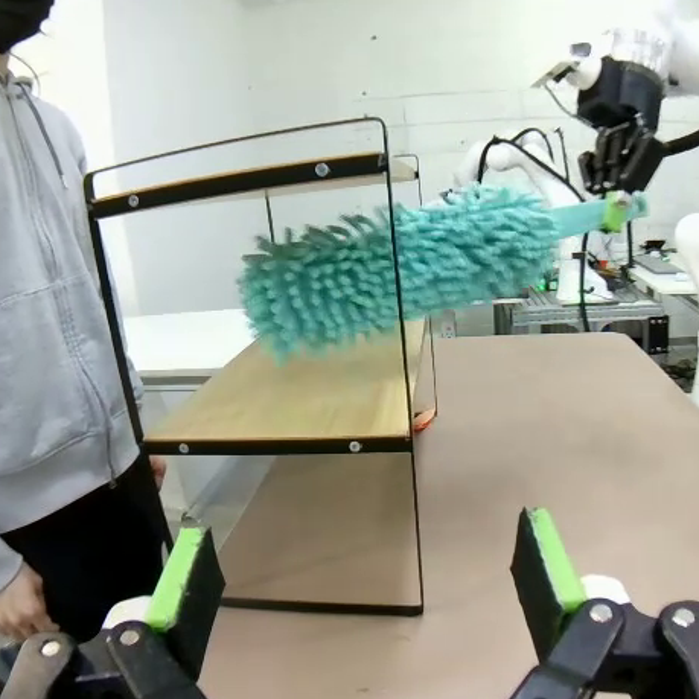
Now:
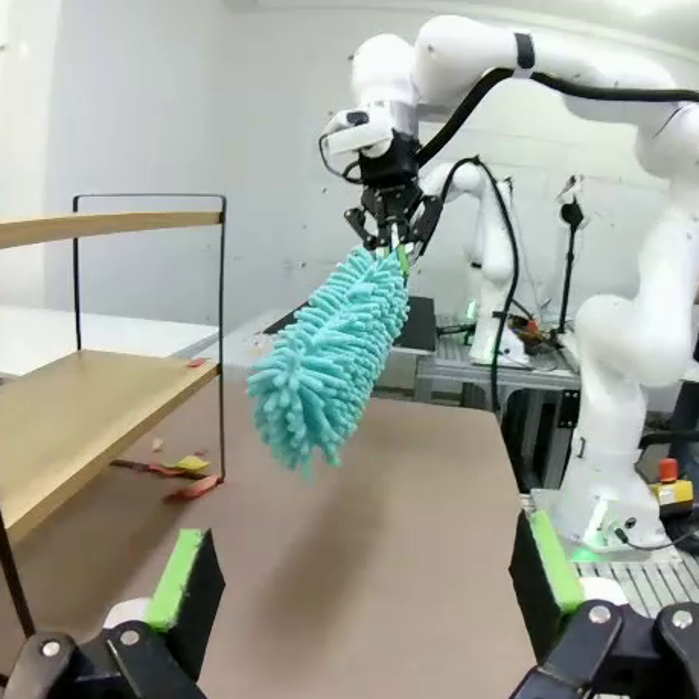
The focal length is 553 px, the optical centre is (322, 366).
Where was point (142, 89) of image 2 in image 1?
[188, 94]
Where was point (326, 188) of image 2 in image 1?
hidden
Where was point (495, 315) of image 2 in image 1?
[575, 257]
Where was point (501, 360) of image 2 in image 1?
[588, 297]
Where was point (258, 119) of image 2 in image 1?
[297, 109]
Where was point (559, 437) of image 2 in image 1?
hidden
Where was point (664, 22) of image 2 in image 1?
out of view
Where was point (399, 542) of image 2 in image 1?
[610, 434]
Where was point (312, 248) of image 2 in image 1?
hidden
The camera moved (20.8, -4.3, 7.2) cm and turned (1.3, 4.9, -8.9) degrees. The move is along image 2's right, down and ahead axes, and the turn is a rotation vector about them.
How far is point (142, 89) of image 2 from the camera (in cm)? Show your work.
Match in image 1: (188, 94)
Lens distortion: too large to triangulate
Depth by eye: about 226.4 cm
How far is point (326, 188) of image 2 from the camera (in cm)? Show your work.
Match in image 1: hidden, so can't triangulate
Depth by eye: about 317.7 cm
